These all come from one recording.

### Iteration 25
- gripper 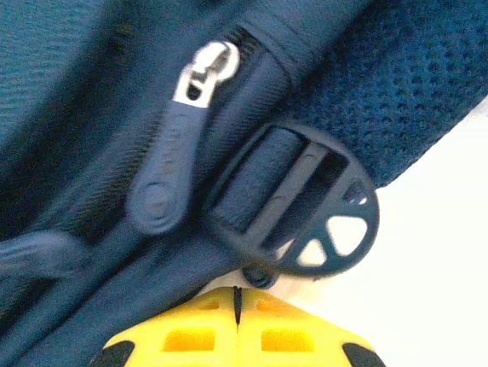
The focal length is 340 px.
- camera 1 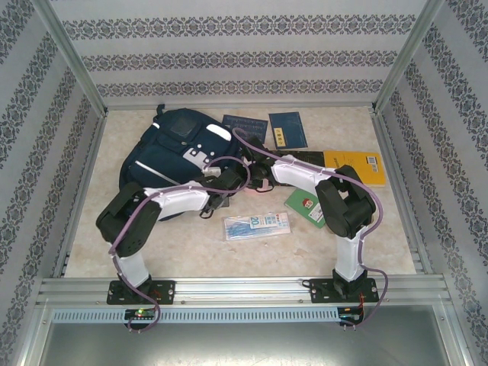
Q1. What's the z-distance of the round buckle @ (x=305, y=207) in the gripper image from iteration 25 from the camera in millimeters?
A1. The depth is 72 millimeters.


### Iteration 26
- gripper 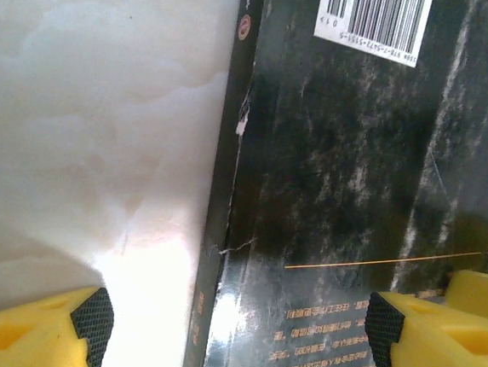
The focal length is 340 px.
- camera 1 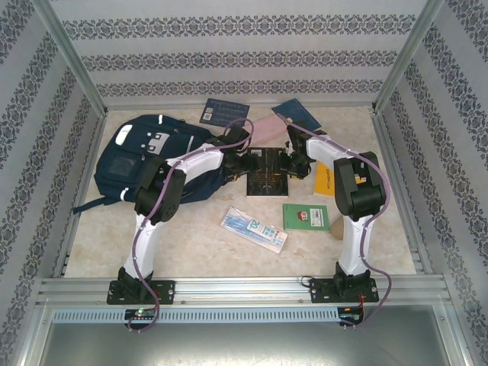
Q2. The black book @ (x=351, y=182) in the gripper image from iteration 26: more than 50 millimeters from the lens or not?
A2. yes

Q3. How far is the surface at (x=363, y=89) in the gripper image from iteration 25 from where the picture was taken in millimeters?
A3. 80 millimeters from the camera.

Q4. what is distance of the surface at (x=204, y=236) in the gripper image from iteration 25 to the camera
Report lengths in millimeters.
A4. 73 millimeters, roughly.

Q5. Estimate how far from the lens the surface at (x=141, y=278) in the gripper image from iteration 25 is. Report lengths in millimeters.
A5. About 75 millimeters.

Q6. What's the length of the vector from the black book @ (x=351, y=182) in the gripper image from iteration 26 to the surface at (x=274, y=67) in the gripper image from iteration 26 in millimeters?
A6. roughly 43 millimeters

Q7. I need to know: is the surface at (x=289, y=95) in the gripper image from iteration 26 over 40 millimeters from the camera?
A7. yes

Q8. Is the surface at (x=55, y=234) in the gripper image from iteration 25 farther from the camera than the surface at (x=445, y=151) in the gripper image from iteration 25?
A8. no

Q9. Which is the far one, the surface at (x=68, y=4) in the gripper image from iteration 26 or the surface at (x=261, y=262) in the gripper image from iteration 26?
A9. The surface at (x=261, y=262) in the gripper image from iteration 26, I'd say.

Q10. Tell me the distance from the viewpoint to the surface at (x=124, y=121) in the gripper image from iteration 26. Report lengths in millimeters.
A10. It's roughly 82 millimeters from the lens.

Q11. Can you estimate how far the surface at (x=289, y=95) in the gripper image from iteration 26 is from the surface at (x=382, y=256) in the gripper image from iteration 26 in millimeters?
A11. Roughly 68 millimeters.

